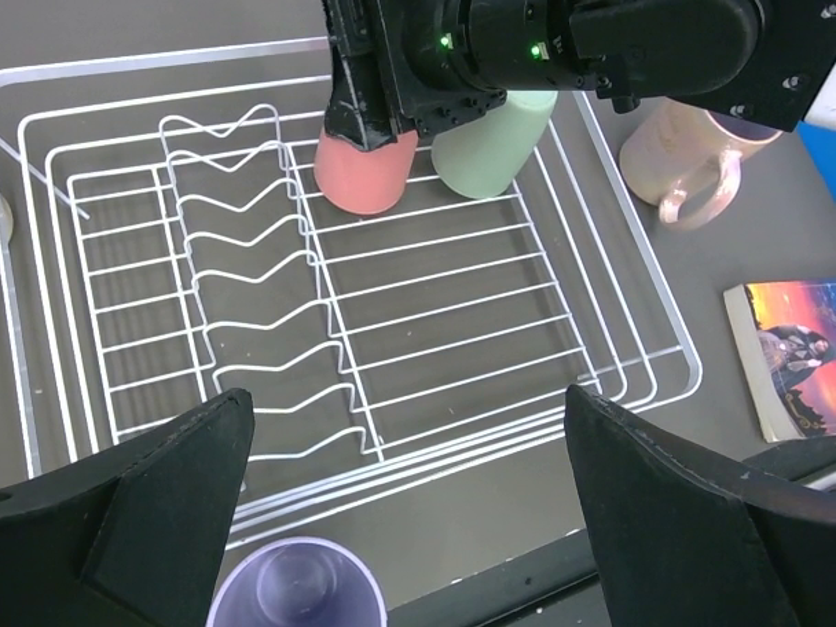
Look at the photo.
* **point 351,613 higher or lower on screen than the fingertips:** lower
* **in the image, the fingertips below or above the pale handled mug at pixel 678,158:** below
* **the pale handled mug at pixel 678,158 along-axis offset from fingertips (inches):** 13.1
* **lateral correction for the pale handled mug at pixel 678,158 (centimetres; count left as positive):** -23.4
